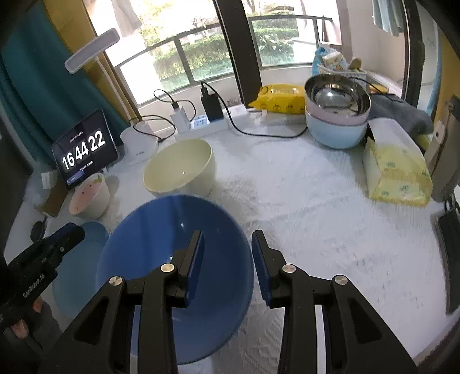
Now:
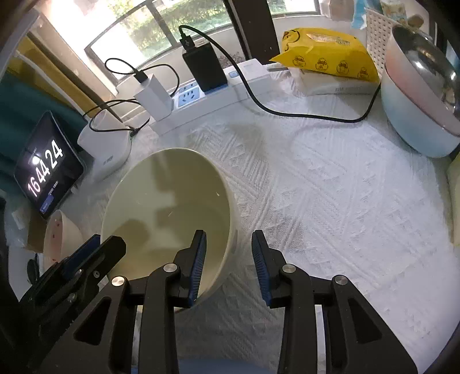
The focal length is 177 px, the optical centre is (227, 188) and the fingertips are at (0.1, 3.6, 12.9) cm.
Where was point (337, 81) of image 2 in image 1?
[286, 116]
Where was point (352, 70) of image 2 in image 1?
[295, 108]
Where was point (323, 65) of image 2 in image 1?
[277, 107]
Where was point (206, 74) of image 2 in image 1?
[212, 111]
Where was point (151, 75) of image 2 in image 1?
[181, 106]
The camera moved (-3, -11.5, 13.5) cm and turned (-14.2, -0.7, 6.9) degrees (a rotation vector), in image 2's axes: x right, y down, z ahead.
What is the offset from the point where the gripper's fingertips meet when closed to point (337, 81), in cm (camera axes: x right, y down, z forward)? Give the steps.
Match in image 1: (286, 116)
Lens distortion: too large to triangulate
Depth: about 15.8 cm
Right of the camera: about 13.7 cm
Down from the camera: about -13.2 cm
From the fingertips = (right, down, depth) - fingertips = (13.7, -13.2, 15.8) - (0.1, 3.6, 12.9) = (13.6, -16.8, 2.9) cm
If I closed now, would that point be between the fingertips? no
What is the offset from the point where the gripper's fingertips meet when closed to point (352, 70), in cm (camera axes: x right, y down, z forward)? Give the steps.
Match in image 1: (295, 108)
Lens distortion: too large to triangulate
Depth: about 13.9 cm
Right of the camera: about 15.3 cm
Down from the camera: about -14.4 cm
From the fingertips = (right, down, depth) - fingertips = (15.3, -14.4, 13.9) - (0.1, 3.6, 12.9) = (15.2, -18.0, 1.0) cm
If I closed now, would that point be between the fingertips? no
